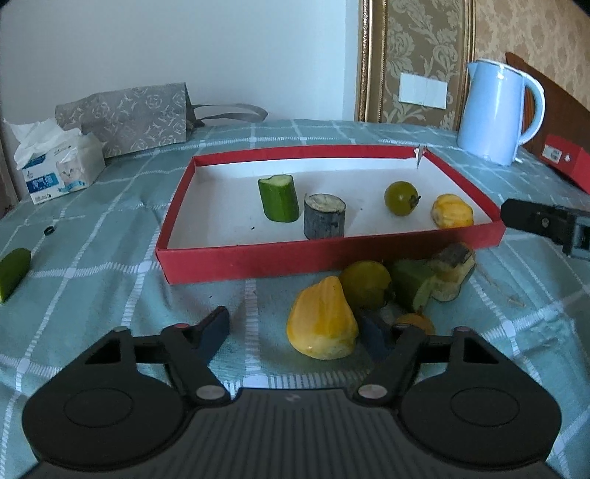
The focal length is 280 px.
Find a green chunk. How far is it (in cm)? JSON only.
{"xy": [277, 190], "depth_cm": 23.7}
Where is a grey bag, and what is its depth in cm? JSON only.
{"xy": [129, 120], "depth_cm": 40.9}
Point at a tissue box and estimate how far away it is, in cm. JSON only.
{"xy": [70, 167], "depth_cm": 30.7}
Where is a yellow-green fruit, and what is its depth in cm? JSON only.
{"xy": [402, 196], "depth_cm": 25.3}
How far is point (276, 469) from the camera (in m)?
0.04
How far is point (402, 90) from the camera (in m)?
0.65
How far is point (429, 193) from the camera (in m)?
0.31
